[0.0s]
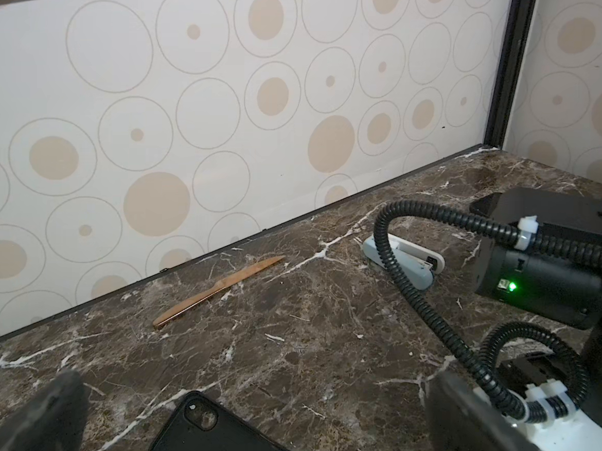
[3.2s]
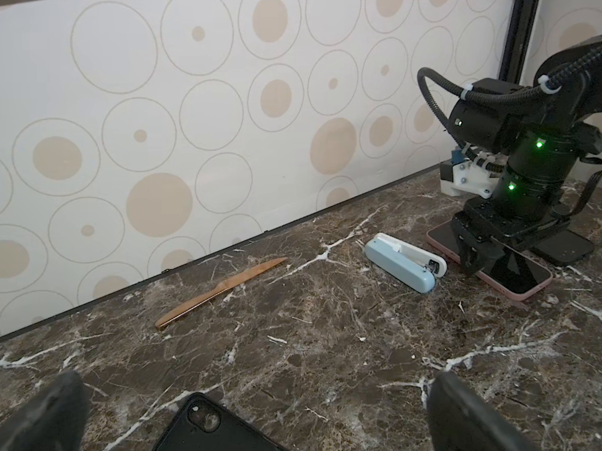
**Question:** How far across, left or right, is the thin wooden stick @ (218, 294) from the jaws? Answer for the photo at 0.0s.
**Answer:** Left 1.9 inches

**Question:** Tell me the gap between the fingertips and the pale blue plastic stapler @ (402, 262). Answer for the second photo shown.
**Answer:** Roughly 17.1 inches

